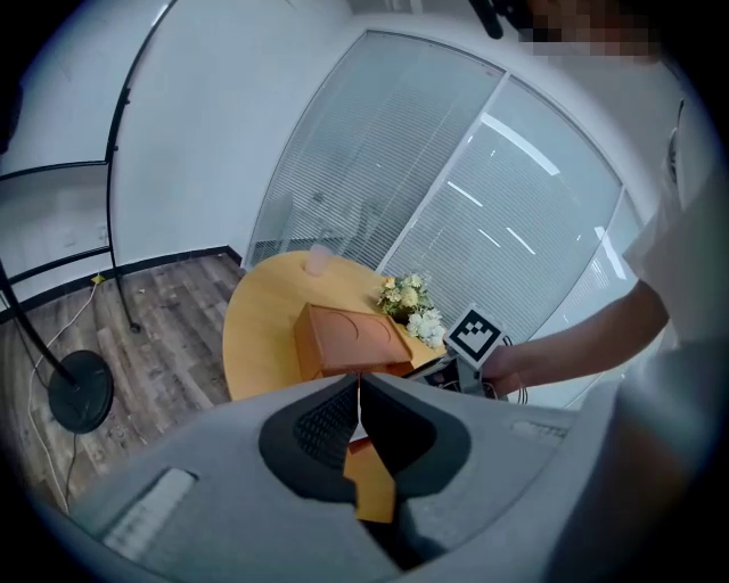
[INFO] measured depth of the spot at (x=300, y=190): 45.1 inches
[INFO] distance camera to the spot at (x=332, y=328): 13.2 inches
[INFO] the spot at (x=286, y=232) depth from viewpoint: 50.6 inches
[INFO] camera range to the spot at (x=447, y=253): 37.9 inches
[INFO] the spot at (x=324, y=157) observed depth: 40.2 inches
[INFO] foreground pick, the spot at (x=423, y=296) vs the spot at (x=448, y=320): the spot at (x=423, y=296)
[INFO] the spot at (x=423, y=296) distance from the spot at (x=300, y=190): 46.2 inches
